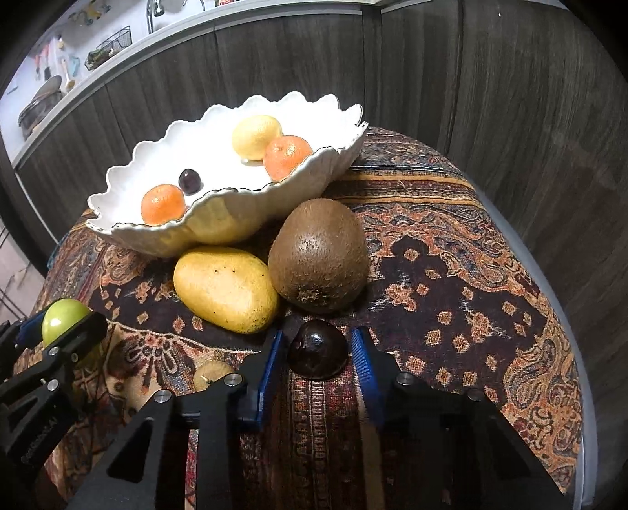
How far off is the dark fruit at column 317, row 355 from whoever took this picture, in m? Close to 0.107 m.
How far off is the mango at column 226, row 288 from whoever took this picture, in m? Close to 0.120 m.
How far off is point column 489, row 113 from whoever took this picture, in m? Close to 0.215 m.
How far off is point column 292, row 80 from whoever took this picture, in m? Close to 0.525 m.
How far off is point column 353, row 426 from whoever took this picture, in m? Close to 0.098 m.
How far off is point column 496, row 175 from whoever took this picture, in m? Close to 0.247 m.
